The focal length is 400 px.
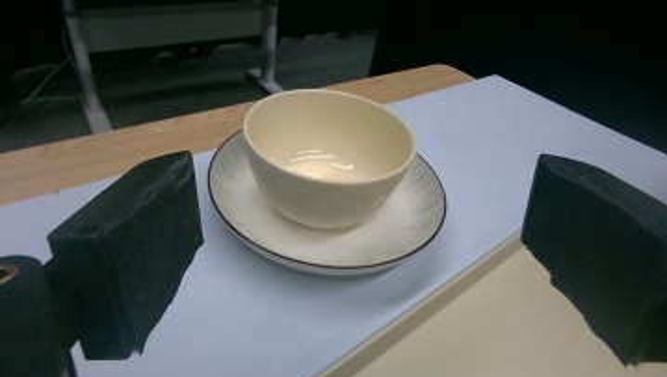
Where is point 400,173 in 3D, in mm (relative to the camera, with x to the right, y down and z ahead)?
(43, -9, 257)

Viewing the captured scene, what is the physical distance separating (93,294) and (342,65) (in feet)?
7.57

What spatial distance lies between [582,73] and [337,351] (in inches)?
31.41

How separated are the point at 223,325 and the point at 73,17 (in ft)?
4.81

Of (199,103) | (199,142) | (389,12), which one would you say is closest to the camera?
(199,142)

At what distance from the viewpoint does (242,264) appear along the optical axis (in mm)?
271

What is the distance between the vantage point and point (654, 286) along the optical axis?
66mm

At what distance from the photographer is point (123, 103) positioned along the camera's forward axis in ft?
5.45

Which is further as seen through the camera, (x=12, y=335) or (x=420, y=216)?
(x=420, y=216)

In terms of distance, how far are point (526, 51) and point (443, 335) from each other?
82.8 cm

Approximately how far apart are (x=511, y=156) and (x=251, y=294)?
0.33m

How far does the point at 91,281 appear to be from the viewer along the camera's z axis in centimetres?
6.4

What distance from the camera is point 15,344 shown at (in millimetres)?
49

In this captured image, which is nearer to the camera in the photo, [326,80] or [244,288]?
[244,288]

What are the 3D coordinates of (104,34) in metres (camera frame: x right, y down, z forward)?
(-0.821, -0.555, 1.440)

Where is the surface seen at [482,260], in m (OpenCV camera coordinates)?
(0.106, 0.051, 0.284)

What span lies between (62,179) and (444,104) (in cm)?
42.8

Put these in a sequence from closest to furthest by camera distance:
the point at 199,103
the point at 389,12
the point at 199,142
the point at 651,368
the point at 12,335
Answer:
the point at 12,335, the point at 651,368, the point at 199,142, the point at 389,12, the point at 199,103

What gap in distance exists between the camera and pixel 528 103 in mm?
565

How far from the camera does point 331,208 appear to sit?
255mm

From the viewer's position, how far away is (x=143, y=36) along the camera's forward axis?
4.960ft

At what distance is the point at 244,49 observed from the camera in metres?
2.32

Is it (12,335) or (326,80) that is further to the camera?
(326,80)
